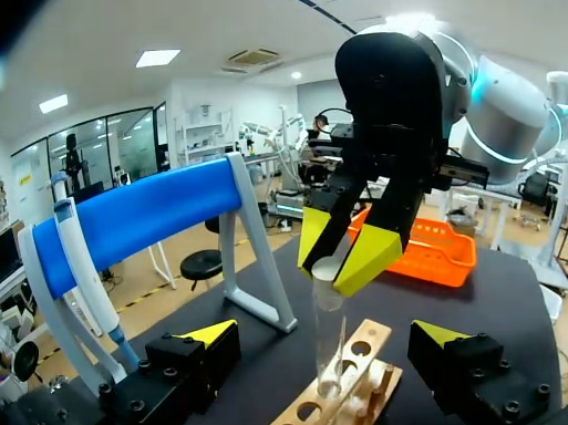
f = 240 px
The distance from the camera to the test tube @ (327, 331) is 12.5 centimeters.
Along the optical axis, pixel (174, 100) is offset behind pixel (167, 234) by 371.9 centimeters.
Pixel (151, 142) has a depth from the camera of 496.4 centimeters.
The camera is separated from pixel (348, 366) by 19.3 centimeters.
